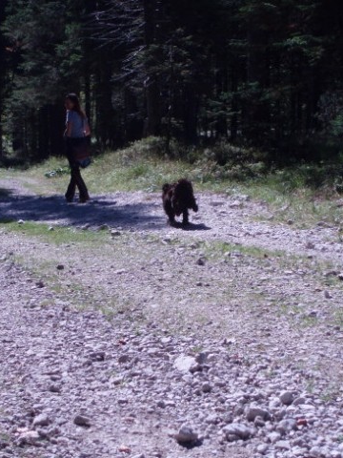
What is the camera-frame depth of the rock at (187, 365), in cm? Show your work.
Edges: (173, 364), (198, 364)
Physical size across the line of sight ≈ 21.3 cm
Apparent size = 198 - 173 = 25 px
Focal length ≈ 710 px
Depth = focal length * physical size / apparent size = 710 * 21.3 / 25 = 604.9 cm
